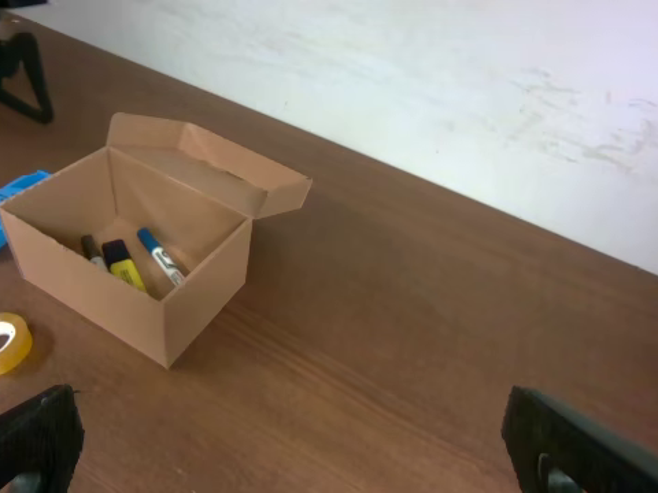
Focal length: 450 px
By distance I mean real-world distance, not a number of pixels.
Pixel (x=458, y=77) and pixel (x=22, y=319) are 23.6 in apart.
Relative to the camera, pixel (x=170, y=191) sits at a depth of 18.3 in.
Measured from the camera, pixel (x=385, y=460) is 15.7 in away.
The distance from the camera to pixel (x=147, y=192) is 19.0 in.
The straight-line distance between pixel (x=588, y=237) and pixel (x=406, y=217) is 10.9 in.
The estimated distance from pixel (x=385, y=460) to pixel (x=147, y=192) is 14.4 in.
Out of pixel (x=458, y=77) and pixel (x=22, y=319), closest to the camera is pixel (x=22, y=319).
